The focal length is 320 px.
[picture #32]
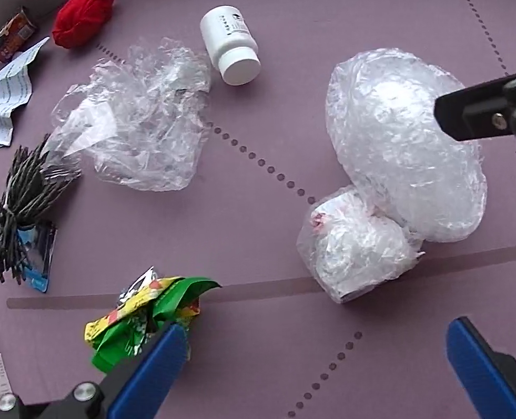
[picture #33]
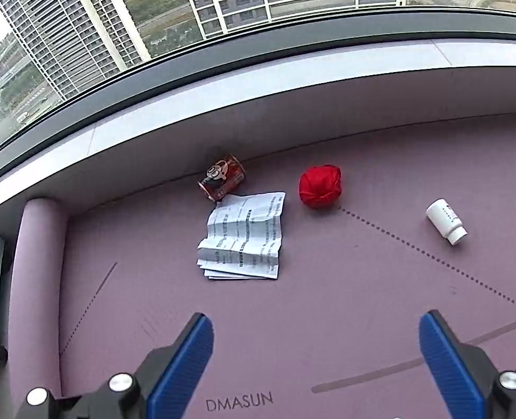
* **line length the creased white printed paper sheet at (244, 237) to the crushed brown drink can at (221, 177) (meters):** 0.131
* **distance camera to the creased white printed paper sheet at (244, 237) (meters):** 0.632
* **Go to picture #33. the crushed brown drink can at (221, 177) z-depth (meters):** 0.651
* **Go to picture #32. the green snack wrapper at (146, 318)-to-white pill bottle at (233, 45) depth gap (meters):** 0.053
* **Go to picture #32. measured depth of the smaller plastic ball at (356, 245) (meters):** 0.184
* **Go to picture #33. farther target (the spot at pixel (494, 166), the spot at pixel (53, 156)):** spot at pixel (53, 156)
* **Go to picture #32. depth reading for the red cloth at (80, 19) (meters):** 0.315
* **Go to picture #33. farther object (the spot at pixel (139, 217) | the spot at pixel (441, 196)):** spot at pixel (139, 217)
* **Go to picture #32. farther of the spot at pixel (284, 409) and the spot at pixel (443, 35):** spot at pixel (443, 35)
